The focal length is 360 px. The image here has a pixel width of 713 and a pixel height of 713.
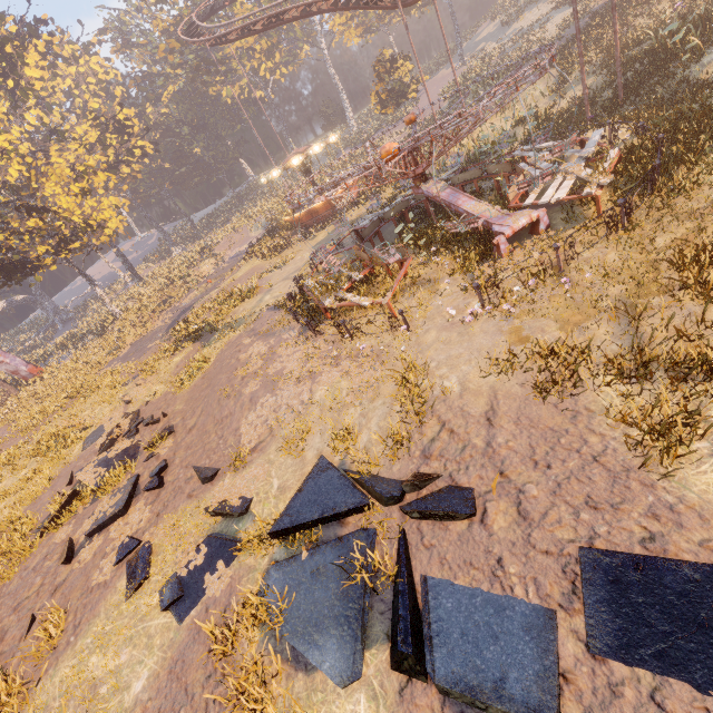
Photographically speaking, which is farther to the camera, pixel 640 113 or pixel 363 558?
pixel 640 113

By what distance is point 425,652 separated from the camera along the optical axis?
4.43 meters

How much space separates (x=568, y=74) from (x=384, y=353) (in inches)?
1062

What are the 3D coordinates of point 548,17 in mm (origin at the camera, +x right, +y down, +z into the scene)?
(19356, -34167, 35906)

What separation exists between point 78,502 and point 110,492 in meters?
1.44

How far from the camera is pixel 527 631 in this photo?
4.13m

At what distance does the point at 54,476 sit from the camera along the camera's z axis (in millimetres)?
14711

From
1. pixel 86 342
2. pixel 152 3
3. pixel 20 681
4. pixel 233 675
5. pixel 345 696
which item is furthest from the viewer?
pixel 152 3

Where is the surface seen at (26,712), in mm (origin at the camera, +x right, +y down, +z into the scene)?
(-6019, 6486, 6496)

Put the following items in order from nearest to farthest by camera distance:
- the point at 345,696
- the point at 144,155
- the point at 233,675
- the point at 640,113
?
the point at 345,696, the point at 233,675, the point at 640,113, the point at 144,155

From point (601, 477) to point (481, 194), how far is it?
13985 mm

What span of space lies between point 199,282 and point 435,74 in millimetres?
47745

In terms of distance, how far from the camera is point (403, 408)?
24.8 feet

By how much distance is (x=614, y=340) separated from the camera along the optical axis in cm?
645

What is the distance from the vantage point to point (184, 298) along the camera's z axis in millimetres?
36188

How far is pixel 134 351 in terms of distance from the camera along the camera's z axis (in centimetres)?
2759

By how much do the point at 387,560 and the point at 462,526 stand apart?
126 centimetres

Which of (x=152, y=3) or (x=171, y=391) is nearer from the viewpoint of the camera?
(x=171, y=391)

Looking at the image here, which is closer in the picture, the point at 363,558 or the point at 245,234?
the point at 363,558

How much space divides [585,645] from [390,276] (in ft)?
37.0

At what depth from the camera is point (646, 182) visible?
9023mm

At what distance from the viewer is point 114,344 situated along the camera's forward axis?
31141mm

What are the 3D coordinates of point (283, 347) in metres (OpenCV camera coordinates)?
(-2.66, -0.34, 12.98)
